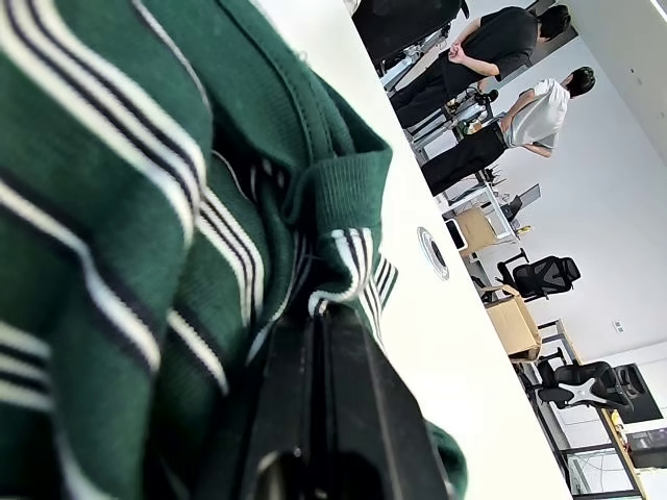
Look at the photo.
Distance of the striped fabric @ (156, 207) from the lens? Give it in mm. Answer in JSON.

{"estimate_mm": 65}

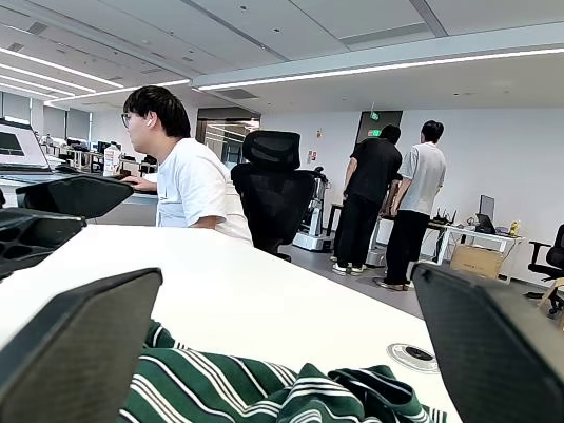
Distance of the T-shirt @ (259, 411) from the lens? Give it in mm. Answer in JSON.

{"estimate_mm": 212}

